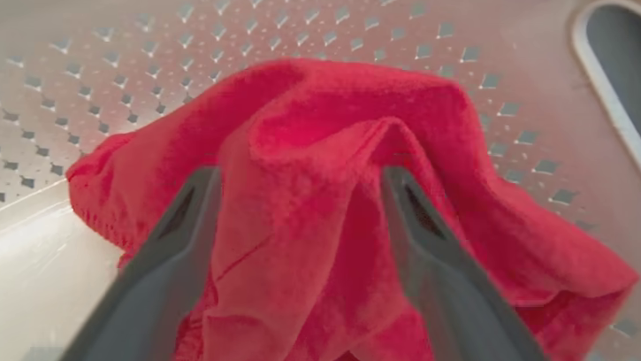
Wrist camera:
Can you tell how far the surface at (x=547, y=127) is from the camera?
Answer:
12.9 cm from the camera.
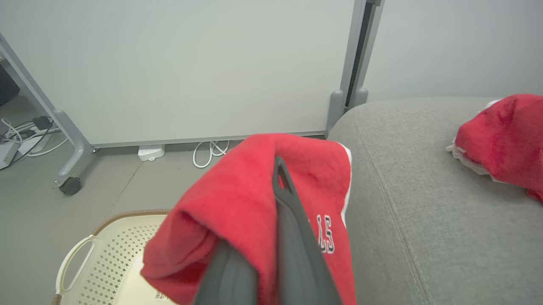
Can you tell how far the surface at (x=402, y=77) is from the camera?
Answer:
62.9 cm from the camera.
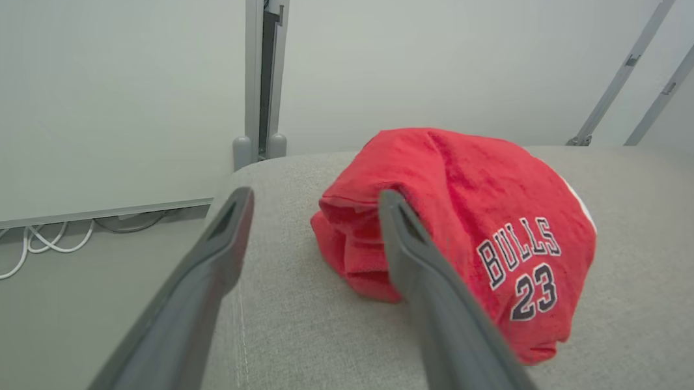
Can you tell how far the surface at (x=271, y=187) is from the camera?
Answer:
37.1 cm from the camera.
